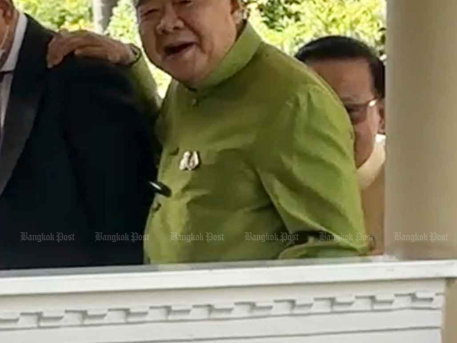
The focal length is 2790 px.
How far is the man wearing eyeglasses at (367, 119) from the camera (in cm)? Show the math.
Opposite edges: (303, 44), (382, 253)
True span ≈ 33.3 cm
Span in the image = sqrt((382 - 303)^2 + (253 - 44)^2) = 223 px
Depth = focal length * true span / span in the image = 2790 * 33.3 / 223 = 416.6 cm
